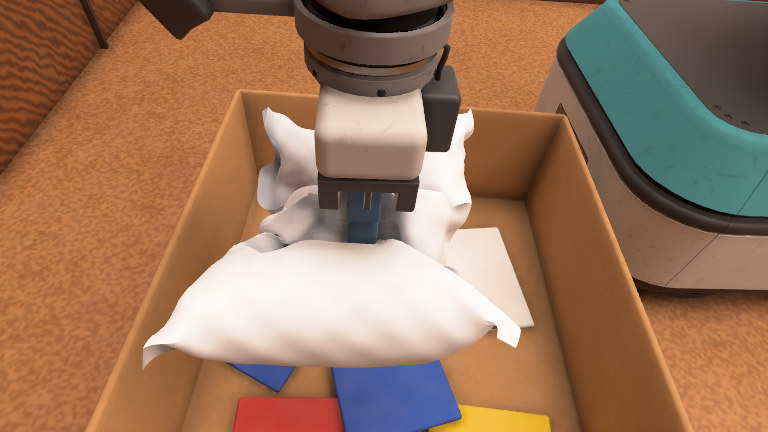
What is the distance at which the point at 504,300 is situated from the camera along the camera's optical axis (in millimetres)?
600

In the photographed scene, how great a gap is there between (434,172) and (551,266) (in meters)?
0.37

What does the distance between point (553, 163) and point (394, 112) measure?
0.51 metres

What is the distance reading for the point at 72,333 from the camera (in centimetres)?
54.4

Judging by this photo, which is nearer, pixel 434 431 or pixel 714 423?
pixel 434 431

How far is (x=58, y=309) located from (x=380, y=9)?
61.1 cm

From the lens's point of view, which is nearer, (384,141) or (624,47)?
(384,141)

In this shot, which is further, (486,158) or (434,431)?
(486,158)

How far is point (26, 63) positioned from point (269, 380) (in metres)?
0.70

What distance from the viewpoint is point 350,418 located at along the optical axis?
1.567 ft

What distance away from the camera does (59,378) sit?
0.51 m

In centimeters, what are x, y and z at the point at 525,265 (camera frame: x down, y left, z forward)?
(7.3, -21.0, 65.2)

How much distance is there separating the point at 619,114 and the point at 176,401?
2.037 ft

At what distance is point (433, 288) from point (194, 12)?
0.17 m

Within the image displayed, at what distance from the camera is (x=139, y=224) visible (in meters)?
0.66

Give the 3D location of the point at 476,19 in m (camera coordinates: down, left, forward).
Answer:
(-0.532, -0.251, 1.191)

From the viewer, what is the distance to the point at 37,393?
49.6cm

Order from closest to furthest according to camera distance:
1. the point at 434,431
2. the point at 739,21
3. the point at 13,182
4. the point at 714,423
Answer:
the point at 434,431 < the point at 714,423 < the point at 739,21 < the point at 13,182

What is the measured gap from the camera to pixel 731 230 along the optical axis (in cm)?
48.7

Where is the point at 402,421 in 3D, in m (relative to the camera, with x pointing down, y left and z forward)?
(0.224, -0.020, 0.479)

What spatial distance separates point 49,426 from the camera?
47.5 cm

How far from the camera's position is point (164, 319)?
16.31 inches

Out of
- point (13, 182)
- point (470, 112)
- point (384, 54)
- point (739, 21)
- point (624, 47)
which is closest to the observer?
point (384, 54)
